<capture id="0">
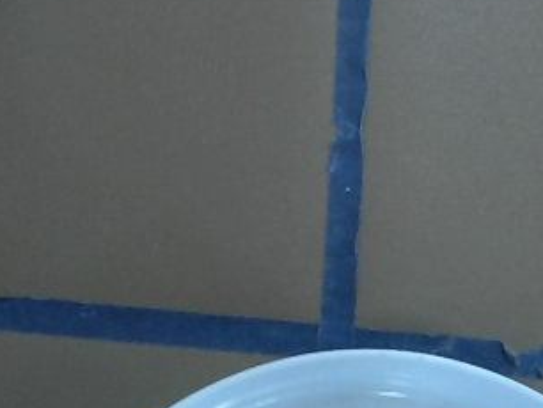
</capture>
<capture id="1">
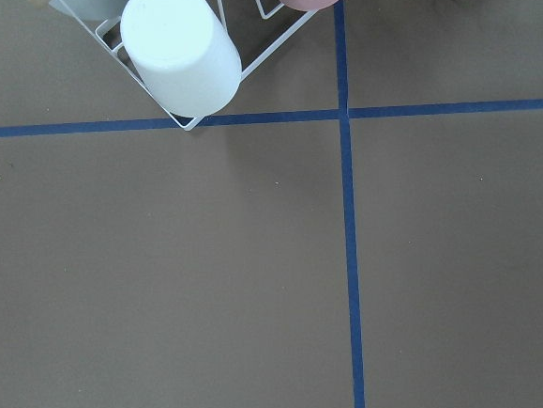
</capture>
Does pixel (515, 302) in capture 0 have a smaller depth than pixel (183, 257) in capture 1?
Yes.
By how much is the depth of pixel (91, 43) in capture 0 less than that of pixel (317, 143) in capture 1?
0.197 meters.
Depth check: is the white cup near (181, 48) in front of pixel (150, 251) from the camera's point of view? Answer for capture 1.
Yes.
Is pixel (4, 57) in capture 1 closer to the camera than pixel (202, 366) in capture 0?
No.
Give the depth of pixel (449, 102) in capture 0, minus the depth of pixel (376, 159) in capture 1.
-0.187 meters.
